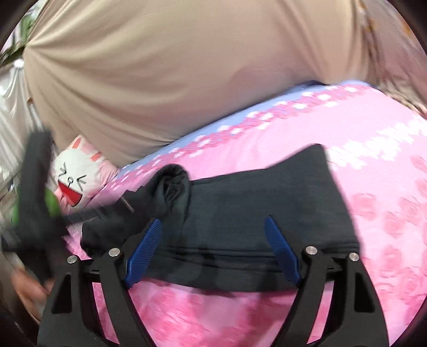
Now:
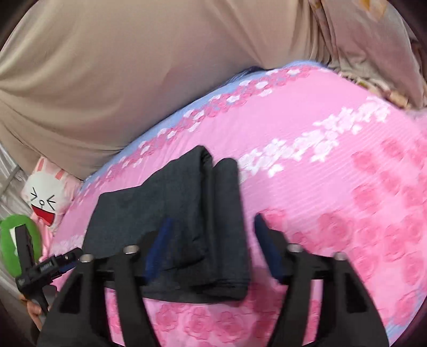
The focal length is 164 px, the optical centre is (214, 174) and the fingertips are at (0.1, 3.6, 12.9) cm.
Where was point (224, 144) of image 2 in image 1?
[296, 144]
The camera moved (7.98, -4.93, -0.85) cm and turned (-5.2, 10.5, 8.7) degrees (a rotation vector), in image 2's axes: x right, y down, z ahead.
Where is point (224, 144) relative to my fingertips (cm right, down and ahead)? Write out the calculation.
Same point in image 1: (296, 144)
Lens distortion: too large to triangulate
Estimated depth ≈ 28.0 cm
Right of the camera = (x - centre x) × depth / focal length = (224 - 214) × 28.0 / 164 = 1.7 cm
Down from the camera = (y - centre y) × depth / focal length = (144 - 174) × 28.0 / 164 = -5.1 cm
From the fingertips = (right, down, depth) - fingertips = (1.7, -5.1, 28.0) - (0.1, 3.6, 12.9) = (1.6, -8.7, 15.1) cm
Would closing now pinch that exact spot? no
